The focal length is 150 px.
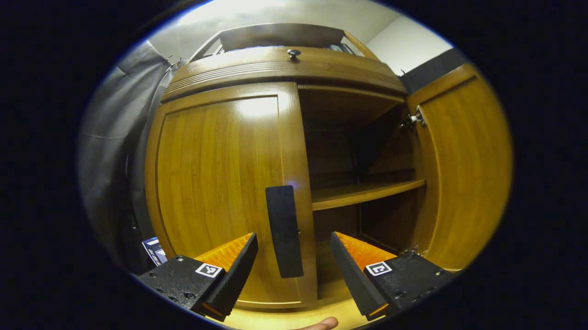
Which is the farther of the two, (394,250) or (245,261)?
(394,250)

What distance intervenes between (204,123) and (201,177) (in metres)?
0.090

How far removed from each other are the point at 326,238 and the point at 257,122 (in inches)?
22.29

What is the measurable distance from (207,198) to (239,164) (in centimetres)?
7.0

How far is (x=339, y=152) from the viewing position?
1.756ft

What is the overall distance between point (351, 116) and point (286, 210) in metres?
0.335

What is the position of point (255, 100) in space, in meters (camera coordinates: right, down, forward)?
(-0.057, -0.113, 0.191)

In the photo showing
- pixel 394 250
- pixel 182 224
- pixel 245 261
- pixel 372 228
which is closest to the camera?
pixel 245 261

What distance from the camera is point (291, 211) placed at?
147 millimetres

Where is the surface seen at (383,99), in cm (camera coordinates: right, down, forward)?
(19.3, -16.5, 24.0)

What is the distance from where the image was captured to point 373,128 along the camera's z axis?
1.316ft

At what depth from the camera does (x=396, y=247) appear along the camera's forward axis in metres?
0.303

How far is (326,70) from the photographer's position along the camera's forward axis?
20.8 centimetres

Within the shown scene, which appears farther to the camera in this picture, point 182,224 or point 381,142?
point 381,142

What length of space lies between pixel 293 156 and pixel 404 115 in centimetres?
29.9

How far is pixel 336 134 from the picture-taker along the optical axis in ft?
1.754

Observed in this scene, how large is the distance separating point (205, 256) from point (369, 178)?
19.36 inches

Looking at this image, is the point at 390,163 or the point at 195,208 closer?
the point at 195,208

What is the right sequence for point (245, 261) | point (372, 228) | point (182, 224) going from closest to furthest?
point (245, 261), point (182, 224), point (372, 228)

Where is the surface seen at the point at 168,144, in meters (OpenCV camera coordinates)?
(-0.197, -0.042, 0.166)

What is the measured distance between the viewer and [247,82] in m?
0.194

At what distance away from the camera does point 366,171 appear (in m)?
0.461

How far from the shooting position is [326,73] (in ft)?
0.676
